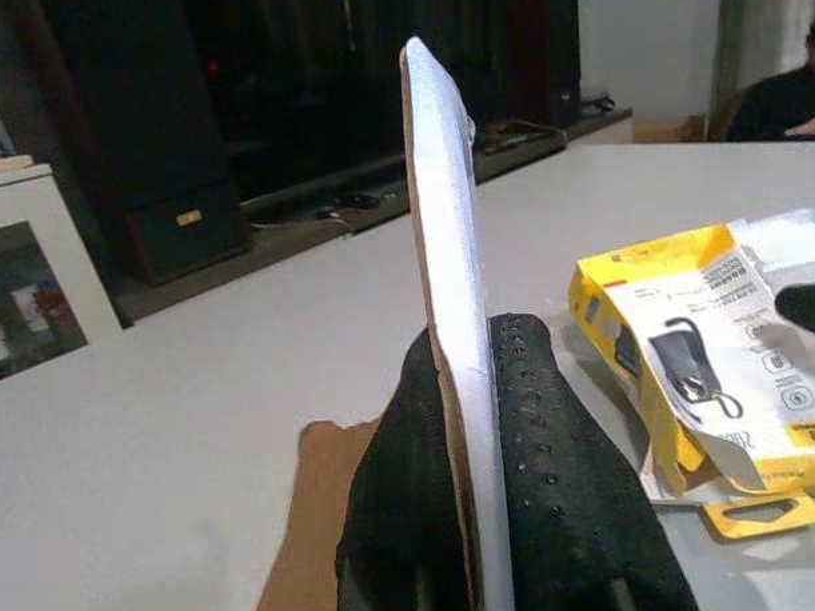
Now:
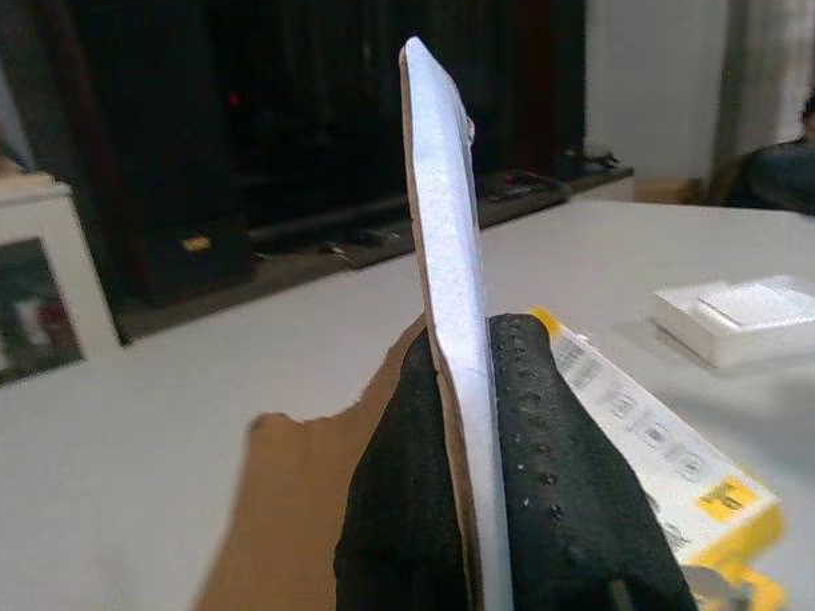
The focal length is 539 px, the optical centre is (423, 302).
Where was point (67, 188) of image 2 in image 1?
[48, 167]
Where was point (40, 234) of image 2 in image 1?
[27, 218]
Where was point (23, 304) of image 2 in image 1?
[19, 292]
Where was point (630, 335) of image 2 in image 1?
hidden
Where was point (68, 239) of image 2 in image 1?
[56, 222]
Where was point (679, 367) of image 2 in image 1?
hidden
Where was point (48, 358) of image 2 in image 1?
[50, 345]
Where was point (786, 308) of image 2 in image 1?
[813, 243]
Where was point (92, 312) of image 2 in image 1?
[90, 296]
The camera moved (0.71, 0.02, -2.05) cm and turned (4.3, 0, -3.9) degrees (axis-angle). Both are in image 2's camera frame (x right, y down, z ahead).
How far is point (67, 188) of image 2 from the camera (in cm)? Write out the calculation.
Same point in image 1: (48, 167)
Lens distortion: small
Corrected for the turn = (48, 167) rotated by (-4.3, 0, 3.9) degrees = (63, 185)
Shift in x = 63 - 67 = -4 px, too small to triangulate
Depth by eye ≈ 88.0 cm
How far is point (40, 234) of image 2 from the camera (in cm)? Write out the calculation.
Same point in image 1: (27, 218)
Lens distortion: small
Corrected for the turn = (27, 218) rotated by (-4.3, 0, 3.9) degrees = (36, 233)
Shift in x = 36 - 40 = -4 px, too small to triangulate
Depth by eye ≈ 87.4 cm
